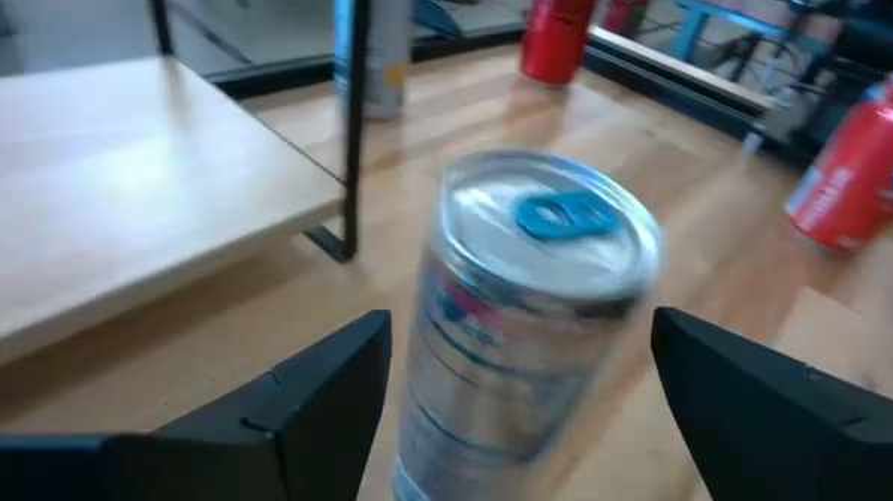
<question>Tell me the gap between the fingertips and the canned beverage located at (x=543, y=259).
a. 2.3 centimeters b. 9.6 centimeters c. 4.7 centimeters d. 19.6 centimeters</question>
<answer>a</answer>
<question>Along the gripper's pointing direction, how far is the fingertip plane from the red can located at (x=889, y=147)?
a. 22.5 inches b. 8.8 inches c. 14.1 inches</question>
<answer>b</answer>
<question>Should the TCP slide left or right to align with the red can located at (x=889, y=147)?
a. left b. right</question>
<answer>b</answer>
